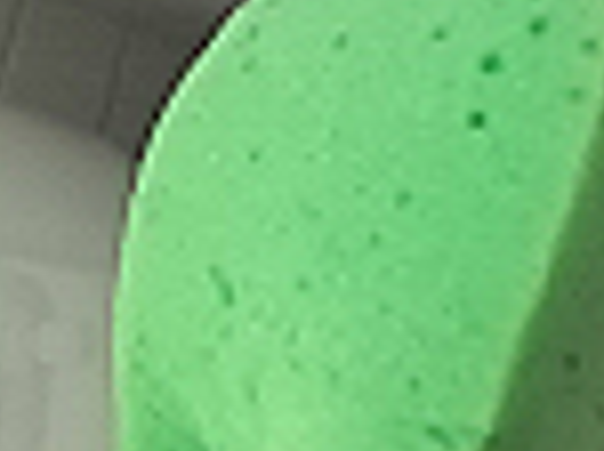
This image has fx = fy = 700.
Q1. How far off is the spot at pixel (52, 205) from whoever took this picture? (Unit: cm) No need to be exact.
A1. 32 cm

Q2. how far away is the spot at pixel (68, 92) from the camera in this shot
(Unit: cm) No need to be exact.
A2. 49 cm

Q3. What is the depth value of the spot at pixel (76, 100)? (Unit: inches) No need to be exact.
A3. 19 in

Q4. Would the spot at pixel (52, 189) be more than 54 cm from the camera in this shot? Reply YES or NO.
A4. NO

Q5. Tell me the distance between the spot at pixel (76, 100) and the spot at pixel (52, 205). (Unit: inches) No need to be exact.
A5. 8 in

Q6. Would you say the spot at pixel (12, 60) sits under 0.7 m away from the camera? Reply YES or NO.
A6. YES

